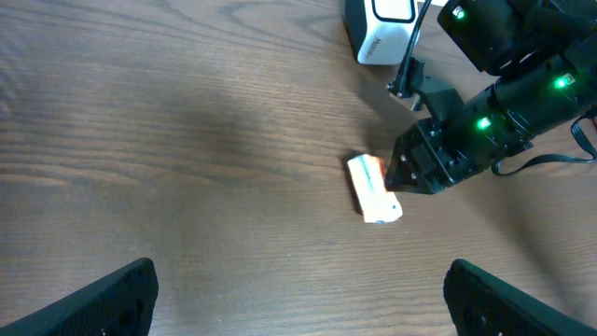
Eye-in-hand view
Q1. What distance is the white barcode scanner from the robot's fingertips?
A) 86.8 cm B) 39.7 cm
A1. B)

